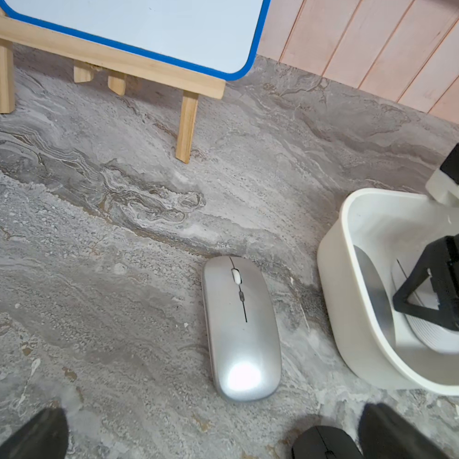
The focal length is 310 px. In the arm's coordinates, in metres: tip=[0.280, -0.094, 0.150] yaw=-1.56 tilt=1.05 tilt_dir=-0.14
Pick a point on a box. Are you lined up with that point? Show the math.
Box: at (348, 322)
Going straight down, the gripper lands at: (162, 433)
Error right in the image: about 0.135 m
Error up in the image: about 0.071 m
Image right, in the arm's axes = (cos(yaw), sin(yaw)) = (cos(-1.56), sin(-1.56)) = (0.011, -1.000)
Image up, in the arm's axes = (-sin(yaw), cos(yaw)) = (1.000, 0.011)
Move = error right * image right + error up * image up = 0.135 * (0.011, -1.000) + 0.071 * (1.000, 0.011) = (0.072, -0.134) m
Goal = tip + move = (0.280, -0.094) + (0.072, -0.134) = (0.352, -0.228) m
Length of the move = sqrt(0.072^2 + (-0.134)^2) = 0.152 m
Lined up (within 0.02 m)? 0.152 >= 0.02, so no
